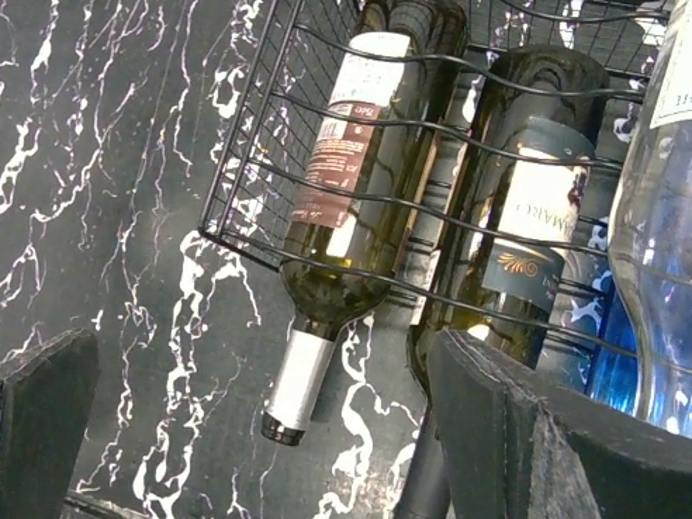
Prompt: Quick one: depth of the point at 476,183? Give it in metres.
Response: 0.352 m

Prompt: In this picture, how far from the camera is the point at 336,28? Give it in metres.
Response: 0.469 m

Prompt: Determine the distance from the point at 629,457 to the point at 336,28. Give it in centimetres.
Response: 44.7 cm

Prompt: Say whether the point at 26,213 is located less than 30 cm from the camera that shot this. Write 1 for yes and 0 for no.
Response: 0

